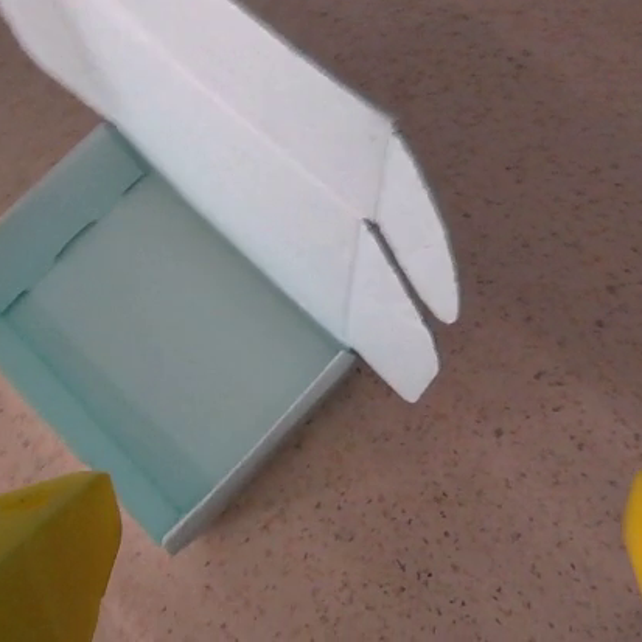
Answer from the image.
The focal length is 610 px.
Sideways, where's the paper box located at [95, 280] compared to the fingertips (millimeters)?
130 mm to the left.
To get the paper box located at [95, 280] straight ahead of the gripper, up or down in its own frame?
Down.
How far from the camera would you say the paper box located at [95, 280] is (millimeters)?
292 mm.
